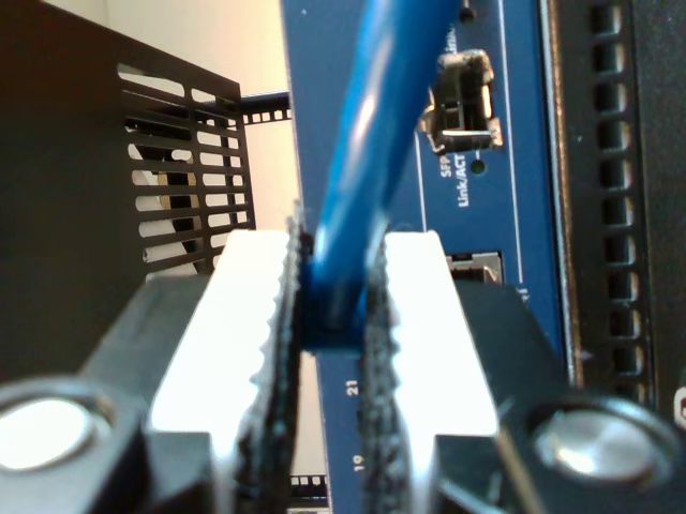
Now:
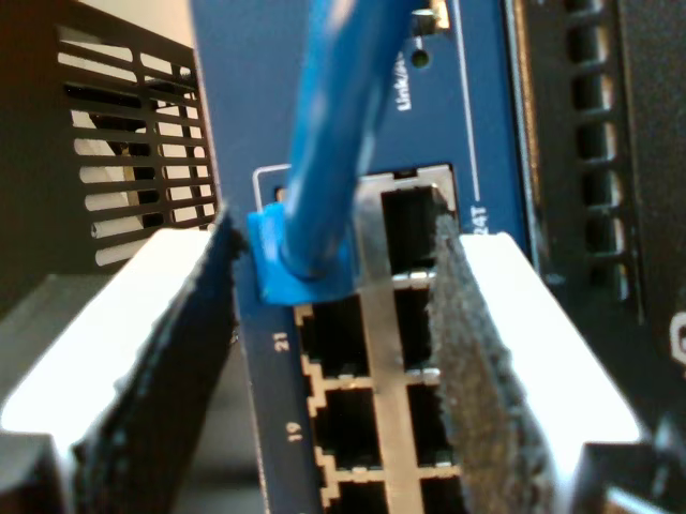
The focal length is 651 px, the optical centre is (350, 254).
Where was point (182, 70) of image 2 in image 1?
[225, 102]
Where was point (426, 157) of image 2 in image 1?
[479, 245]
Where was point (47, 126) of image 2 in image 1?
[110, 159]
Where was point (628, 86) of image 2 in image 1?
[647, 208]
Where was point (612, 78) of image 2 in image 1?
[634, 202]
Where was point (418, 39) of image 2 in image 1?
[477, 151]
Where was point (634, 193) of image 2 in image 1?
[649, 291]
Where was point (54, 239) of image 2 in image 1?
[111, 263]
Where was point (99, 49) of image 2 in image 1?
[157, 86]
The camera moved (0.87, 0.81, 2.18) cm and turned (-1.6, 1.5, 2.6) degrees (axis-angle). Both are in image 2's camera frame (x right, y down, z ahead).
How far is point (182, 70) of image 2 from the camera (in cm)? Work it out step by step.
In image 1: (225, 102)
Lens distortion: small
Corrected for the turn = (225, 102) rotated by (1.6, -1.5, -2.6) degrees = (199, 88)
Disparity in y = 88 − 70 = 18 px
Pixels from centre = 88 − 254 = -166 px
Depth = (focal length × move down − pixels from centre × move ahead) / disparity = (651 × 0.81 − (-166) × 2.18) / 18 = (527.31 − (-361.88)) / 18 = 889.19 / 18 = 49.4 cm
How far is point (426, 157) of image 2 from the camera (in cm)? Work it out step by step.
In image 1: (479, 245)
Lens distortion: small
Corrected for the turn = (479, 245) rotated by (1.6, -1.5, -2.6) degrees = (461, 221)
Disparity in y = 221 − 157 = 64 px
Pixels from centre = 221 − 254 = -33 px
Depth = (focal length × move down − pixels from centre × move ahead) / disparity = (651 × 0.81 − (-33) × 2.18) / 64 = (527.31 − (-71.94)) / 64 = 599.25 / 64 = 9.4 cm
